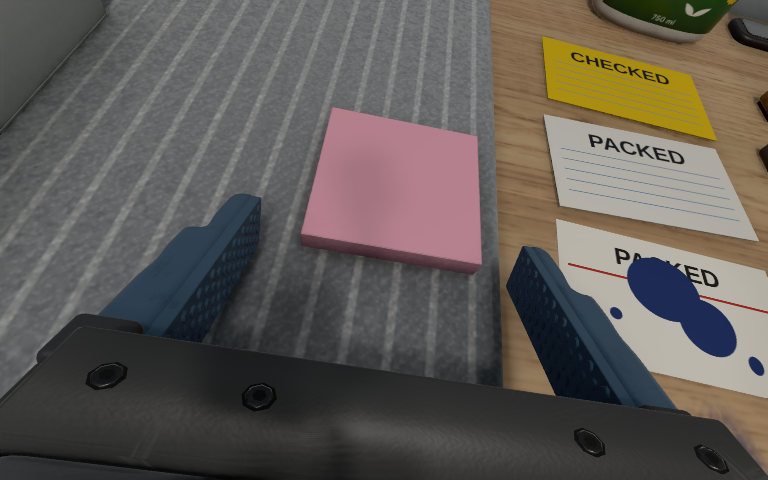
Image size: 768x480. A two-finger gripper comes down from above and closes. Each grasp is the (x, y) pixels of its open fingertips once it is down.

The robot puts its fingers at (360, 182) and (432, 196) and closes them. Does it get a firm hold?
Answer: No

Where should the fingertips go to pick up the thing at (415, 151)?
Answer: [[301, 171], [487, 206]]

